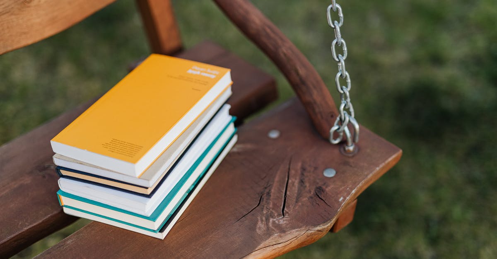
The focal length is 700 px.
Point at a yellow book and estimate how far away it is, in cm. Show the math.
Location: (141, 113)
Edges: (68, 157), (222, 67)
Size in the image = √((222 − 68)² + (157 − 67)²) = 178 px
True size ≈ 19.5 cm
Depth = focal length × true size ÷ size in the image = 700 × 19.5 ÷ 178 = 76.7 cm
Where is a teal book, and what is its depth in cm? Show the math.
Location: (167, 204)
Edges: (67, 212), (236, 140)
Size in the image = √((236 − 67)² + (212 − 140)²) = 184 px
True size ≈ 20.3 cm
Depth = focal length × true size ÷ size in the image = 700 × 20.3 ÷ 184 = 77.2 cm
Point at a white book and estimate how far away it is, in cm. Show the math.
Location: (165, 156)
Edges: (71, 175), (229, 117)
Size in the image = √((229 − 71)² + (175 − 117)²) = 168 px
True size ≈ 17.9 cm
Depth = focal length × true size ÷ size in the image = 700 × 17.9 ÷ 168 = 74.6 cm
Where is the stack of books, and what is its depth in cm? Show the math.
Location: (146, 145)
Edges: (73, 215), (228, 69)
Size in the image = √((228 − 73)² + (215 − 69)²) = 213 px
True size ≈ 23.2 cm
Depth = focal length × true size ÷ size in the image = 700 × 23.2 ÷ 213 = 76.2 cm
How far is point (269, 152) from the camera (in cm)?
85.9
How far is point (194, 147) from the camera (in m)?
0.78
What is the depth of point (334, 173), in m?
0.82
